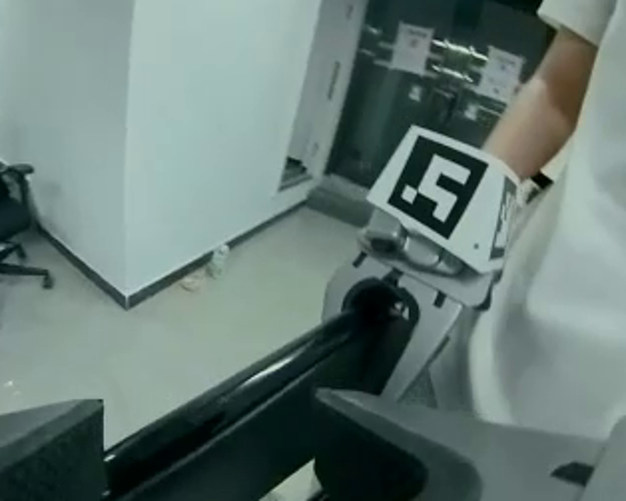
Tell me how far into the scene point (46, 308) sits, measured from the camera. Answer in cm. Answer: It's roughly 105.0 centimetres from the lens.
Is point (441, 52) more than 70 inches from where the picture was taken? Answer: yes
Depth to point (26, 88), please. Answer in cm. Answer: Close to 102.8 centimetres.
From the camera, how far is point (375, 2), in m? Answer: Roughly 2.579 metres.
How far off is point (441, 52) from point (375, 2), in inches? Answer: Best guess: 30.7 inches.
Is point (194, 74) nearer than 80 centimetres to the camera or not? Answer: no
